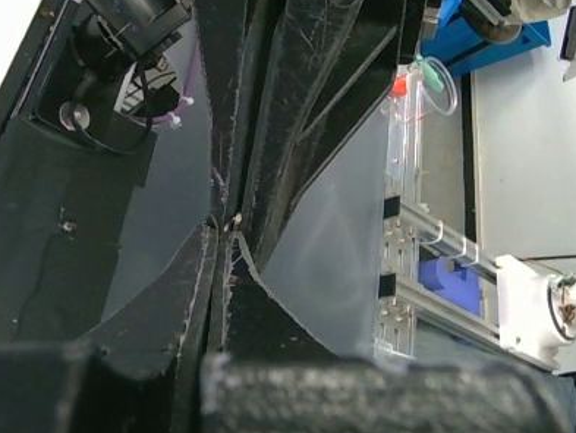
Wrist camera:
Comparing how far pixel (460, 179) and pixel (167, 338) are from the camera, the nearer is pixel (167, 338).
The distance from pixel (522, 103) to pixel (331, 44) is 8.7 ft.
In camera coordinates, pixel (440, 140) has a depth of 8.6 ft.
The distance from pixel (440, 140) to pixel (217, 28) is 8.5 ft.
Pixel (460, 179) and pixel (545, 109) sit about 1.5 ft from each other.
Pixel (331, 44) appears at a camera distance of 0.4 ft.
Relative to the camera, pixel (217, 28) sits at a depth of 0.4 ft.
